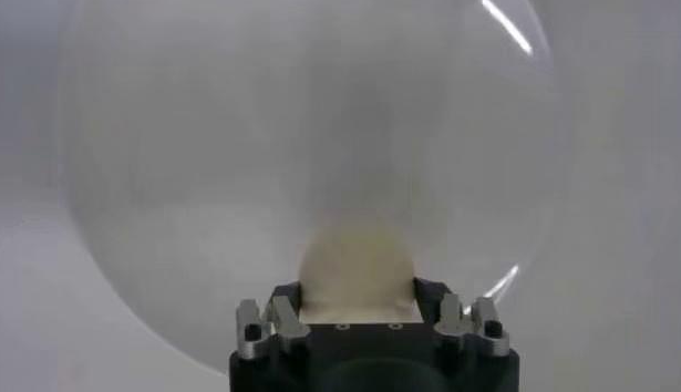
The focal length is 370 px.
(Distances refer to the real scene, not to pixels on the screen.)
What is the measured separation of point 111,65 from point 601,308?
391mm

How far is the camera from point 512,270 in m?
0.264

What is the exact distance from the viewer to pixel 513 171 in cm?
25.1

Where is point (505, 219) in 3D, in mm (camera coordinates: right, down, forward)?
(117, 17, 256)

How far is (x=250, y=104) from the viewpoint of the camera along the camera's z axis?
0.224 meters

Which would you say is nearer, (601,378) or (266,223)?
(266,223)

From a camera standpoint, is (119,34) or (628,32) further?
(628,32)

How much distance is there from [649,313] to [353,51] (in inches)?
12.94

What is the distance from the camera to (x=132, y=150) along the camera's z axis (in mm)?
212

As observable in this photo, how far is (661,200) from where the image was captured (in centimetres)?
29.4

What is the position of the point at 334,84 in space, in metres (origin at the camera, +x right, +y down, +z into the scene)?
(-0.003, -0.070, 0.231)

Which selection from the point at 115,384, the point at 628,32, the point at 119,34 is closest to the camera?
the point at 119,34

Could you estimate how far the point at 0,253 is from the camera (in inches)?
8.27

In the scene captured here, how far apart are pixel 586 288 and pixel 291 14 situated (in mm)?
301

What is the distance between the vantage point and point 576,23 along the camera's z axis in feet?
0.865

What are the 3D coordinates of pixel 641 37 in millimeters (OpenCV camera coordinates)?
(228, -120, 275)

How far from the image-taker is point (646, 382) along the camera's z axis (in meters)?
0.310

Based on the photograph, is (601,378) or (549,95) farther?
(601,378)

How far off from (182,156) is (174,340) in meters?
0.114

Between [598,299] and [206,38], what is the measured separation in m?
0.349

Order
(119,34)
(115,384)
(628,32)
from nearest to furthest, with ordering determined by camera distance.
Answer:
(119,34)
(115,384)
(628,32)

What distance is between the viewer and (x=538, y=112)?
24.5 centimetres

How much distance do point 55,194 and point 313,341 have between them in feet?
0.584
